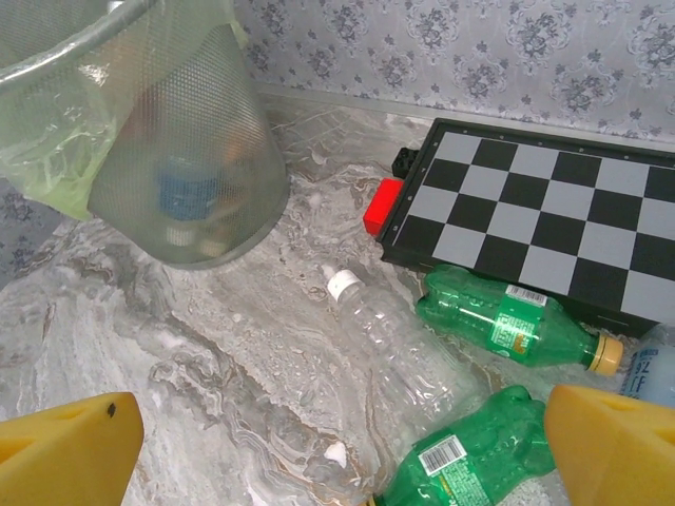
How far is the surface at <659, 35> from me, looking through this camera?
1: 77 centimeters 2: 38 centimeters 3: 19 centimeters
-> 2
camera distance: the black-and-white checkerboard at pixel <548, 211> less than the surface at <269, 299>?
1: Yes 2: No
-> 1
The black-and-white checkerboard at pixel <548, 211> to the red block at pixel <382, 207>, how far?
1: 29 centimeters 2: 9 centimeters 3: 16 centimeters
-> 3
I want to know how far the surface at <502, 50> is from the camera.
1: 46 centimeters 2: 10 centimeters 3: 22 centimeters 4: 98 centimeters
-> 1
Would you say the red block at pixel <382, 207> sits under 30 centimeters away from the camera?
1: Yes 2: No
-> 2
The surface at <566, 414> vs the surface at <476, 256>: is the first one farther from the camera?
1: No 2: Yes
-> 1
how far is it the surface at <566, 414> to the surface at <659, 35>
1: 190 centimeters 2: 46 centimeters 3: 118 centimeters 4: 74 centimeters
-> 2
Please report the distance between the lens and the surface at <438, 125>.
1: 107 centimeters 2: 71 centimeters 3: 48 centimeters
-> 3
